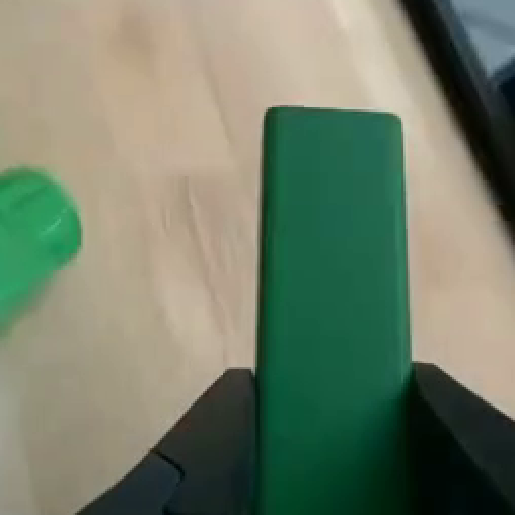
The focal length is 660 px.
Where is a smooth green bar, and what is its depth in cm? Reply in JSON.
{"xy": [333, 365], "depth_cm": 10.1}
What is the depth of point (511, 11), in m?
2.898
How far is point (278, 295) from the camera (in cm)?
10.4
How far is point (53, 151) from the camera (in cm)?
19.2
